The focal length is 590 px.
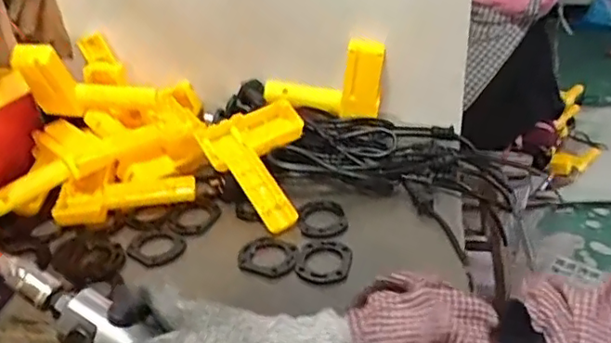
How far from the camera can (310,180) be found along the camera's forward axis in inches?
25.32

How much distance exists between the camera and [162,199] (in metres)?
0.624

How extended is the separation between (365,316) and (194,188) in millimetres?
322

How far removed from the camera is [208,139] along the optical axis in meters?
0.651

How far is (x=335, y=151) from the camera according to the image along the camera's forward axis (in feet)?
2.189

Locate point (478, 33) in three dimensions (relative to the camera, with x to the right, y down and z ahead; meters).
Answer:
(0.338, -0.269, 1.151)

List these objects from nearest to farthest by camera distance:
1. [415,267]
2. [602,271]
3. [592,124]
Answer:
[415,267]
[602,271]
[592,124]

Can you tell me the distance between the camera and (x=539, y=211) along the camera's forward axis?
5.652ft

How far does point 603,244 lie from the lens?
62.84 inches

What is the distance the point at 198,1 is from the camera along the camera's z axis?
2.748ft

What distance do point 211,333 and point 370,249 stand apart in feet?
1.300

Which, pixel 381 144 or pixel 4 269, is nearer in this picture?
pixel 4 269

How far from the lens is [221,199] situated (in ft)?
2.122

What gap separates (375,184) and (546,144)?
2.385ft

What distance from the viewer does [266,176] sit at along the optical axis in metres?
0.620

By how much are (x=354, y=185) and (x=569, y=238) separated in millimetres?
1234

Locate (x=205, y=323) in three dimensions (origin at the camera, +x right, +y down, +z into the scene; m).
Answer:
(-0.062, 0.095, 0.368)

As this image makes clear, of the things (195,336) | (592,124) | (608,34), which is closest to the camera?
(195,336)

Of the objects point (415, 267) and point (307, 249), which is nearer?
point (307, 249)

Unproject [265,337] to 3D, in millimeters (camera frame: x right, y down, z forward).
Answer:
(-25, 103, 364)

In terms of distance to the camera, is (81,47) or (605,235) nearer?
(81,47)

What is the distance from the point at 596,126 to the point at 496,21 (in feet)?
3.536

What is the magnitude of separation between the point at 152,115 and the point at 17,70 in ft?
0.515
